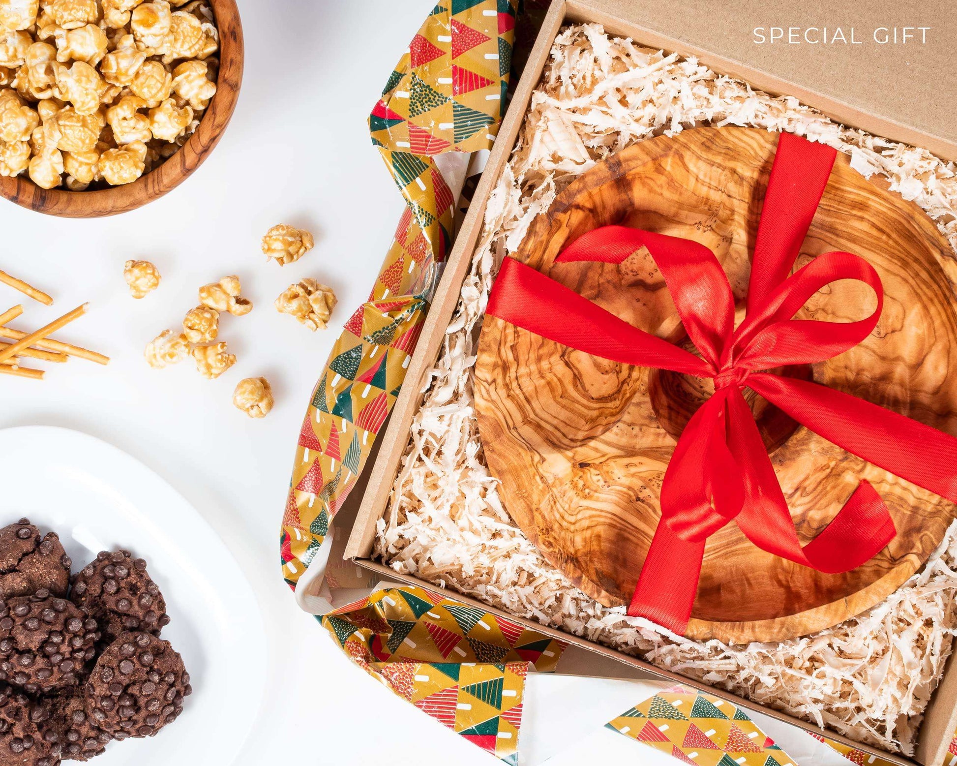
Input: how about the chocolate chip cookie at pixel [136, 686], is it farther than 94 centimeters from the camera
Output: no
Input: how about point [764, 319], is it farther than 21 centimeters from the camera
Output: yes
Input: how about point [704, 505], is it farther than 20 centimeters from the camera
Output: yes
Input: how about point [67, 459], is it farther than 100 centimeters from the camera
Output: no
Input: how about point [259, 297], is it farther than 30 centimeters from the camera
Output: yes
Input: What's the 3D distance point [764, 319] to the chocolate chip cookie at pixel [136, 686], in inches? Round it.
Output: 13
